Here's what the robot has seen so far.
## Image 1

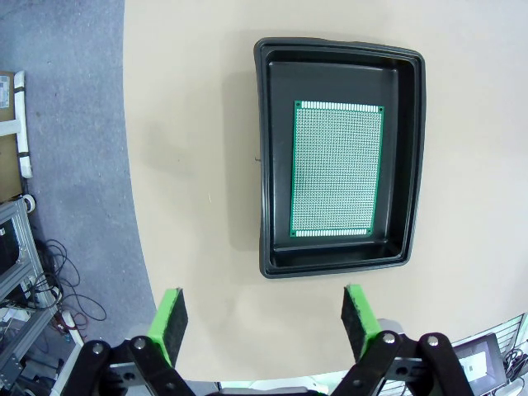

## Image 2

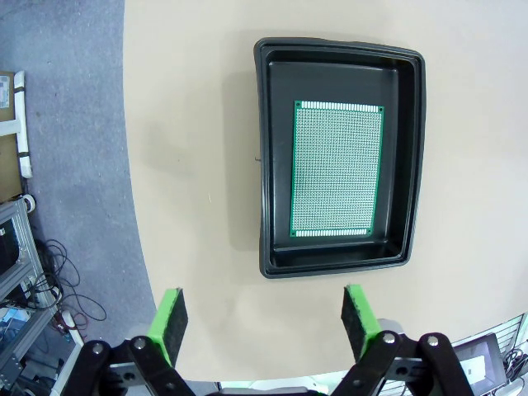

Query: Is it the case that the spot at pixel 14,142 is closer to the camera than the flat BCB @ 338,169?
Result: Nope
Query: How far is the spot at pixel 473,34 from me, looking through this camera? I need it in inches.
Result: Around 8.6 inches
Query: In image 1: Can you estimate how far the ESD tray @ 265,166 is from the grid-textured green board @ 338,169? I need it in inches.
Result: Around 2.9 inches
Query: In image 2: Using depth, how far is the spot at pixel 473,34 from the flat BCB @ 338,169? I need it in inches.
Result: Around 8.5 inches
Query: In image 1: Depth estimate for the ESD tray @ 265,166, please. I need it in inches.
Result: Around 8.4 inches
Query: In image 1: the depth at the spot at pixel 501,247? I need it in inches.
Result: Around 11.8 inches
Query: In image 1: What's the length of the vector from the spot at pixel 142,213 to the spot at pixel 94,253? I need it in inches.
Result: Around 45.5 inches
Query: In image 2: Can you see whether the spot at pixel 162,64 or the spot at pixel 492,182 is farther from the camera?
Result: The spot at pixel 492,182
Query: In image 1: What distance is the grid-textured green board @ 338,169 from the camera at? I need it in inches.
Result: Around 9.9 inches
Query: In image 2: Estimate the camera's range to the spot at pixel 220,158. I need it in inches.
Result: Around 9.6 inches
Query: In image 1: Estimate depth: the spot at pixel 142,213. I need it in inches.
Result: Around 10.0 inches
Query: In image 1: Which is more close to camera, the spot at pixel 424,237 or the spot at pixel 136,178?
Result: The spot at pixel 136,178
